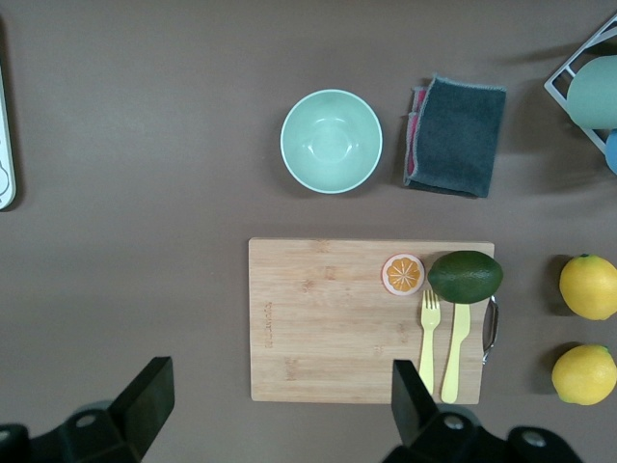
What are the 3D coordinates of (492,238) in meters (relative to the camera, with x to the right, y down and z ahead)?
(0.247, 0.008, 0.507)

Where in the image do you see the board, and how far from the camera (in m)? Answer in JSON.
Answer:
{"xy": [329, 319], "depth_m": 0.517}

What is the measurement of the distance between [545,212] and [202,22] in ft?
1.69

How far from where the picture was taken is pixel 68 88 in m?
0.49

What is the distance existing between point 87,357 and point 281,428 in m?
0.31

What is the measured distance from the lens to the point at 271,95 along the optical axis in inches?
19.10

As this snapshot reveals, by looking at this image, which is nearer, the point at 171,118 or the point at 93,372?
the point at 171,118

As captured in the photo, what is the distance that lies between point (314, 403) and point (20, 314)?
44.8 cm

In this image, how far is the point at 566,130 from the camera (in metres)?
0.48

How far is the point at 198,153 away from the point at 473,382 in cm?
50.0

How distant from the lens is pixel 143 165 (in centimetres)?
50.2

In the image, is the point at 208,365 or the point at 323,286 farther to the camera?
the point at 208,365

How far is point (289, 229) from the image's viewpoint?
511mm

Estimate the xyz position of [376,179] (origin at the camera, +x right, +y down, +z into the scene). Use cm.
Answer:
(8.7, -7.1, 49.9)

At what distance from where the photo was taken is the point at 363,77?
0.48m

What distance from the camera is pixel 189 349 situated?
540 millimetres

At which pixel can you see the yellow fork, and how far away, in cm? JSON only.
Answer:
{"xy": [430, 334], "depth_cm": 51.4}

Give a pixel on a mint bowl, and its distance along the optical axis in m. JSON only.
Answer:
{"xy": [331, 141], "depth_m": 0.478}

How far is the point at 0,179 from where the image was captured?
501mm

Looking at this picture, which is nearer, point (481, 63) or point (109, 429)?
point (109, 429)
